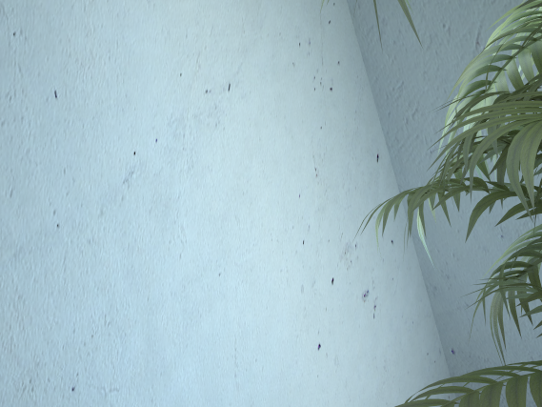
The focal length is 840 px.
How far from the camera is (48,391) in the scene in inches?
57.5

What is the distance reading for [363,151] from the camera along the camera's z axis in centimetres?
224

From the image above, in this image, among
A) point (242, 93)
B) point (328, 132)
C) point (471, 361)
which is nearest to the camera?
point (242, 93)

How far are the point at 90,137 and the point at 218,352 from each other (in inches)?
23.1

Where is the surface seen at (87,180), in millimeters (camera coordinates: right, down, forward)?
(-327, -41, 1489)

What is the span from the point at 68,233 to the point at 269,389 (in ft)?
2.38

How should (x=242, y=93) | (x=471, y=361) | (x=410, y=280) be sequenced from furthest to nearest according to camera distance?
(x=471, y=361)
(x=410, y=280)
(x=242, y=93)

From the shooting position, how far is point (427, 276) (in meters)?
2.55

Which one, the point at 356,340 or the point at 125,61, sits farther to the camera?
the point at 356,340

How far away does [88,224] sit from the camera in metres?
1.50

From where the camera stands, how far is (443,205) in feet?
3.44

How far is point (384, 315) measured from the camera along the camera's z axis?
239cm

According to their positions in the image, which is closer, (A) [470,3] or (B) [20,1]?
(B) [20,1]

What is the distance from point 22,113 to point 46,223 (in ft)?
0.63

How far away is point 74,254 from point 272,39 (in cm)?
71

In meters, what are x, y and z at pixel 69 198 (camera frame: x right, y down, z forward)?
(-0.35, -0.01, 1.46)

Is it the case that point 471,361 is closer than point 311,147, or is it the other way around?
point 311,147

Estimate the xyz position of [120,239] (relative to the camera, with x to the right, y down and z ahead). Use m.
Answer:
(-0.28, 0.07, 1.57)

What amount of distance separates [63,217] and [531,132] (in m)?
1.03

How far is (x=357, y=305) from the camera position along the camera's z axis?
227 centimetres

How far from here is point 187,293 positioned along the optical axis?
68.0 inches

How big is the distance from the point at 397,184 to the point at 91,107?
1.14 meters

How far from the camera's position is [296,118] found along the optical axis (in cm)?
198
